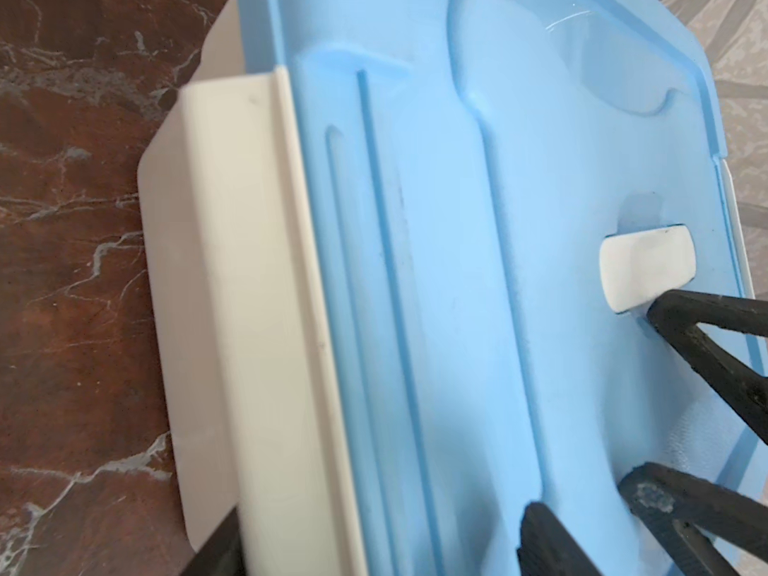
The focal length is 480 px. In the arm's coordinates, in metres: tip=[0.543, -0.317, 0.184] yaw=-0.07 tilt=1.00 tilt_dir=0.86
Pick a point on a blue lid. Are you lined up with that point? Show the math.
Blue lid: at (506, 92)
Where the gripper would land if lowered straight down: (389, 534)
Error right in the image: about 0.025 m
Error up in the image: about 0.096 m
Image right, in the arm's axes = (cos(yaw), sin(yaw)) = (cos(-0.07), sin(-0.07)) = (0.998, -0.070)
Image up, in the arm's axes = (-sin(yaw), cos(yaw)) = (0.070, 0.998)
Move = error right * image right + error up * image up = 0.025 * (0.998, -0.070) + 0.096 * (0.070, 0.998) = (0.032, 0.094) m
Goal = tip + move = (0.543, -0.317) + (0.032, 0.094) = (0.575, -0.223) m
Length of the move = sqrt(0.032^2 + 0.094^2) = 0.099 m
Lined up (within 0.02 m)? 0.099 >= 0.02, so no
